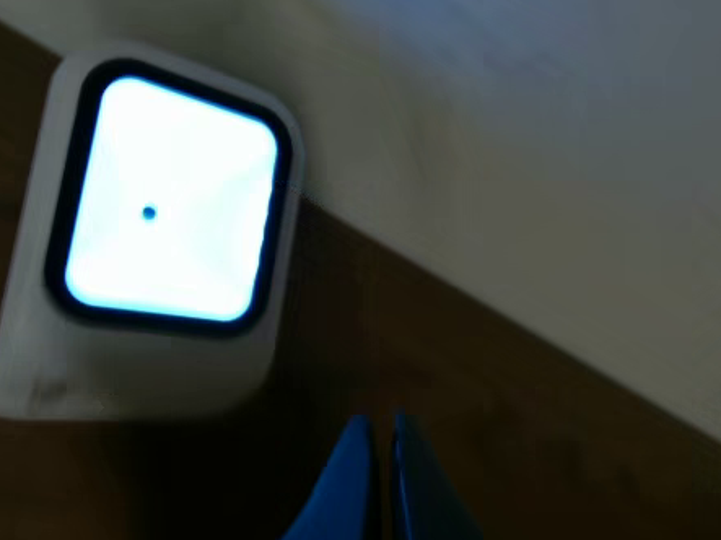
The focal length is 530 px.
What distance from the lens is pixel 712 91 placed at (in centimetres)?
20.7

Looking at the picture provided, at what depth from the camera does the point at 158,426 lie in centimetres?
23.1

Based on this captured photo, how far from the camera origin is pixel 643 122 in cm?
22.6

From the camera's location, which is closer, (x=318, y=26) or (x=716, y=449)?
(x=318, y=26)

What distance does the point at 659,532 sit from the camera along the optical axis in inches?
17.00

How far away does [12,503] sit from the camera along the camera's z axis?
0.638 feet

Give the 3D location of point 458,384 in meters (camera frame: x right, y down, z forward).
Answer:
(0.064, 0.075, 0.344)

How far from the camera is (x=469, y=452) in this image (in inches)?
13.10

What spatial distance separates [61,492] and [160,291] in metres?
0.092

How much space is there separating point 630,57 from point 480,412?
0.232 m

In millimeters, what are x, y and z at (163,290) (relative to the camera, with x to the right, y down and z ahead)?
(-68, 7, 184)

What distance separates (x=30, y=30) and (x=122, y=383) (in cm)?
17.7

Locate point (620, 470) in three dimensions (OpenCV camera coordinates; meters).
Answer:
(0.212, 0.164, 0.424)

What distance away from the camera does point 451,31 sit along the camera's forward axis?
0.207m

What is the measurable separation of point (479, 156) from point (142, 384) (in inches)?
7.24

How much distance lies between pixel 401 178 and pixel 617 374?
295mm

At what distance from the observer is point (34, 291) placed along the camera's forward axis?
16.1cm

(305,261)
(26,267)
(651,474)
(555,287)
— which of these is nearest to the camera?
(26,267)

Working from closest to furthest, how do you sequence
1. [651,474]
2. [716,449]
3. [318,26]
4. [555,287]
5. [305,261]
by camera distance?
[318,26] < [305,261] < [555,287] < [651,474] < [716,449]

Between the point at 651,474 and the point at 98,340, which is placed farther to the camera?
the point at 651,474

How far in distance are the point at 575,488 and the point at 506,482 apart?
0.077 m

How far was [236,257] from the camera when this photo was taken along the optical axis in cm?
19.8

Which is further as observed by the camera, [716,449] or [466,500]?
[716,449]
